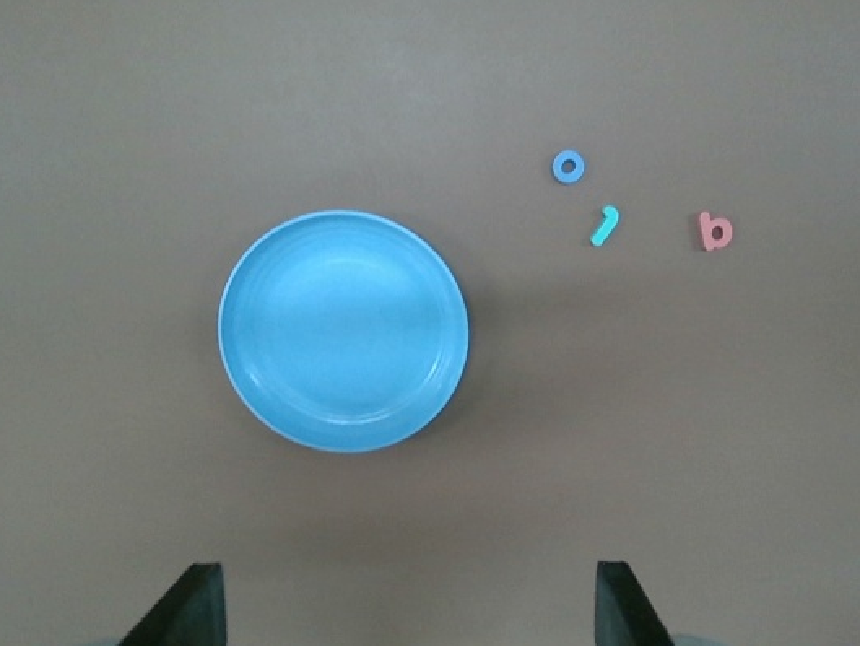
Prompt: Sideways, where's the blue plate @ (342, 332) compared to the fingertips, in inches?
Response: 3 in left

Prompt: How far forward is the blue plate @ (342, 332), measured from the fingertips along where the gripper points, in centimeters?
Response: 36 cm

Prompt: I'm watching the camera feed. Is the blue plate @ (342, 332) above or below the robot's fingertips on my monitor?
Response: above

